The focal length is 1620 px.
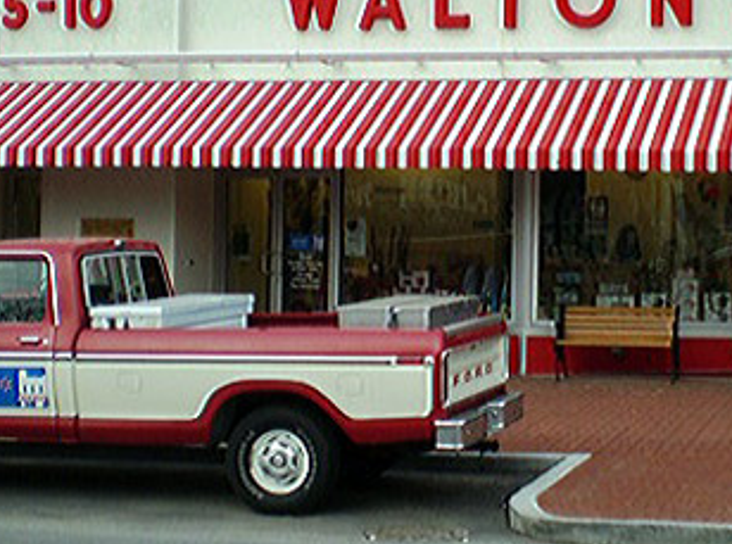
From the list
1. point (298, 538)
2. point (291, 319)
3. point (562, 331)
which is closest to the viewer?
point (298, 538)

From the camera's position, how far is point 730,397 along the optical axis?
1610 centimetres

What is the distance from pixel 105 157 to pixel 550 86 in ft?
15.7

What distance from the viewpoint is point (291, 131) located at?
17.1 meters

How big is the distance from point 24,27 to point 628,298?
7831 mm

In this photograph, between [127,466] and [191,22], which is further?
[191,22]

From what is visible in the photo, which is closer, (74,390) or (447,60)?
(74,390)

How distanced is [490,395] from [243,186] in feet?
29.0

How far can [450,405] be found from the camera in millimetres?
10653

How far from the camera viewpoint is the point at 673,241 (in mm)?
17944

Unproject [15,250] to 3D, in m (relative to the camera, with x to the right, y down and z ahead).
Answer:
(-2.45, -0.16, 11.59)

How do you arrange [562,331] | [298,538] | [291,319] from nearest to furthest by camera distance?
[298,538] < [291,319] < [562,331]

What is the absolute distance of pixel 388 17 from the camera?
17.9 metres

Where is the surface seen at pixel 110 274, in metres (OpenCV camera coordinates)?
(-1.84, 0.01, 11.92)

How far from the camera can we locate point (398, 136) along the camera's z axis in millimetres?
16657

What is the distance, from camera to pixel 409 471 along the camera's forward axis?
12913mm

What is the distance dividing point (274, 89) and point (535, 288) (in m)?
3.68

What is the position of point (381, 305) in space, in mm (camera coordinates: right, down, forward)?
(108, 226, 11164)

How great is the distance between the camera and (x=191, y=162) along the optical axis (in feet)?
56.4

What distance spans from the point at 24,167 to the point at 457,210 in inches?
209

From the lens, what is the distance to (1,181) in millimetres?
20633

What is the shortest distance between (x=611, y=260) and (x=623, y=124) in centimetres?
236

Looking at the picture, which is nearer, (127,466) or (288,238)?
(127,466)
